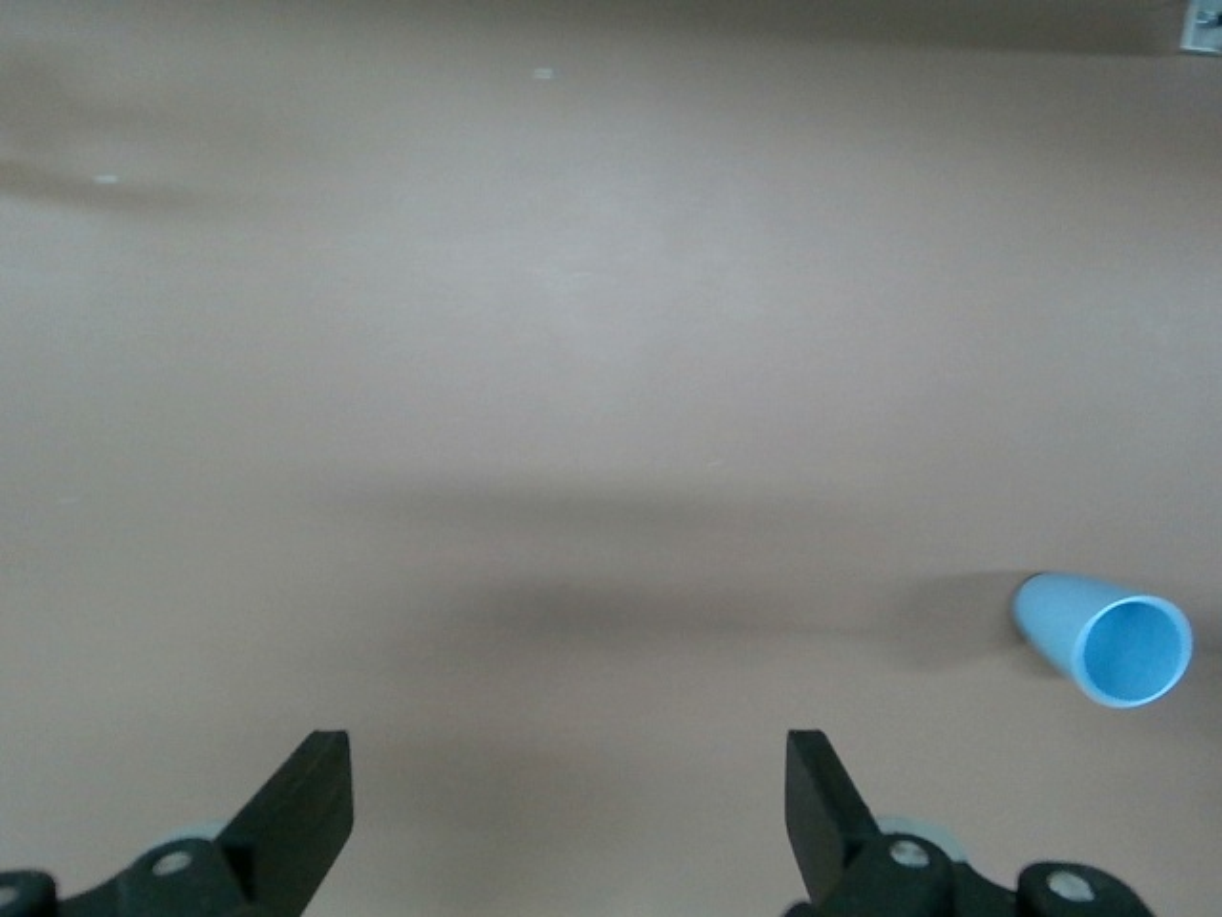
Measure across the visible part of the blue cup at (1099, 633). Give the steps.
Actual span: about 7.6 cm
Endpoints: (1083, 690), (1114, 586)
Apparent span = sqrt((1114 - 1083)^2 + (690 - 586)^2) = 109 px
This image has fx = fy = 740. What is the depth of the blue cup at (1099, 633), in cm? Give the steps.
Depth = focal length * actual span / apparent span = 740 * 7.6 / 109 = 51.6 cm
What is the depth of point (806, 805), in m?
0.133
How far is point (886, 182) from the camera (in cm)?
53.4
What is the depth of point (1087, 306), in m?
0.552
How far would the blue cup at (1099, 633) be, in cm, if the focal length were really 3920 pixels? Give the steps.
Depth = focal length * actual span / apparent span = 3920 * 7.6 / 109 = 273.3 cm
